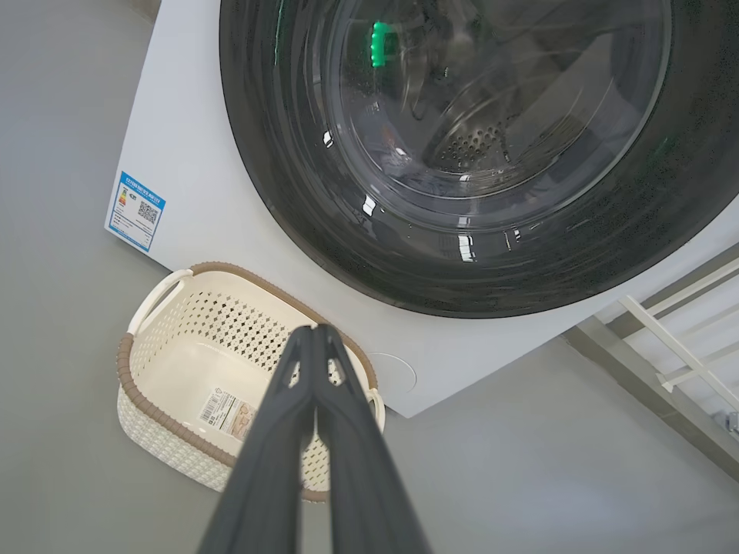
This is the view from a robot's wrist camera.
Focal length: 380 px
To drag the basket @ [204, 341] away from the centre of the photo, which way should it be pulled, left or right? Answer: left
Sorting the image centre and the basket @ [204, 341] by x ascending, which comes first, the object or the centre? Answer: the object
